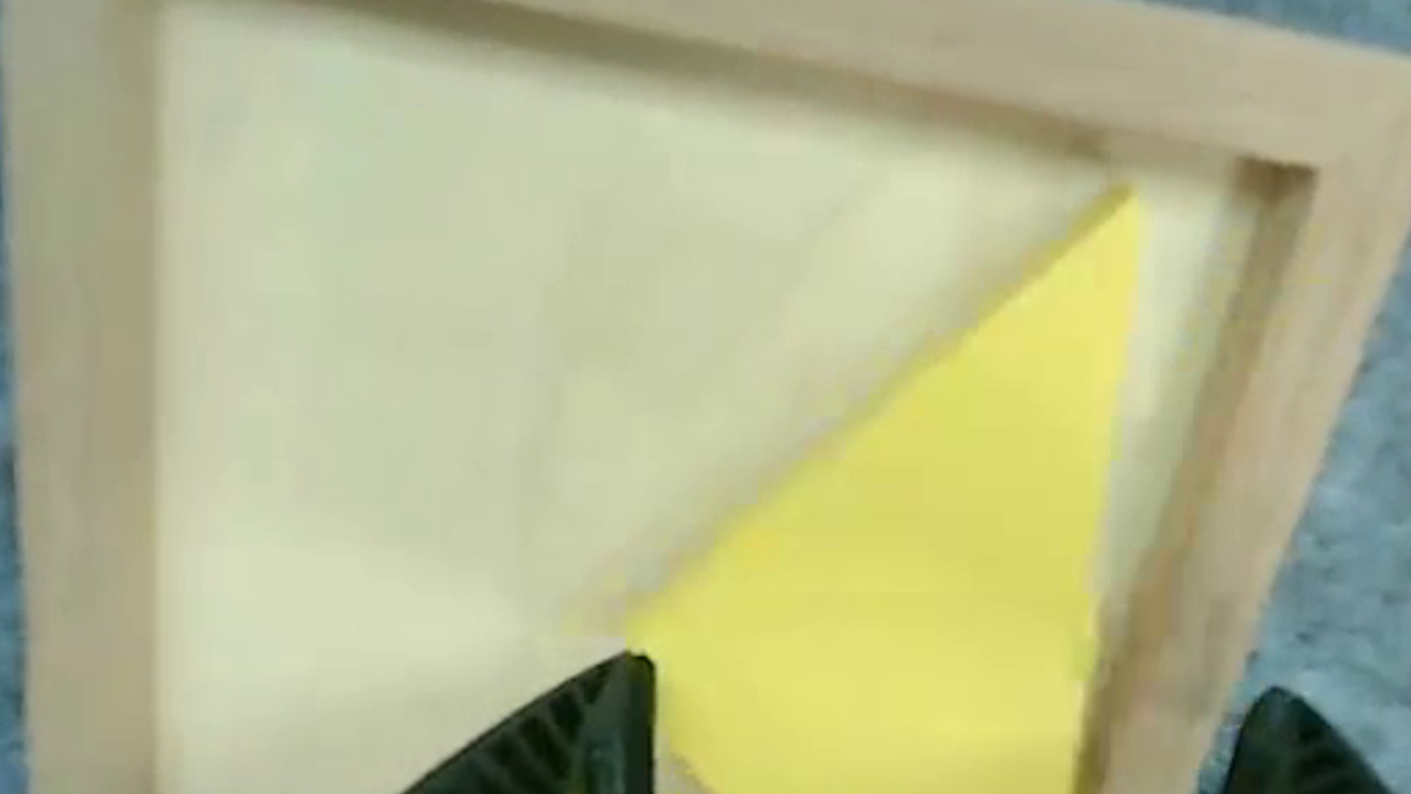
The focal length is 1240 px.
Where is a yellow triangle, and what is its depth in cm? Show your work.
Pixel: (874, 652)
Edge pixels: (680, 578), (1095, 637)
Apparent size = √((1095 − 680)² + (637 − 578)²) = 419 px
Real size ≈ 4.1 cm
Distance from the camera = focal length × real size / apparent size = 1240 × 4.1 / 419 = 12.1 cm
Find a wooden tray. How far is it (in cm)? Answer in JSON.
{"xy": [467, 210], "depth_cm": 11.6}
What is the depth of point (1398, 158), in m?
0.105
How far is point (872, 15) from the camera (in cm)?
10.2
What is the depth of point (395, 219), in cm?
11.7
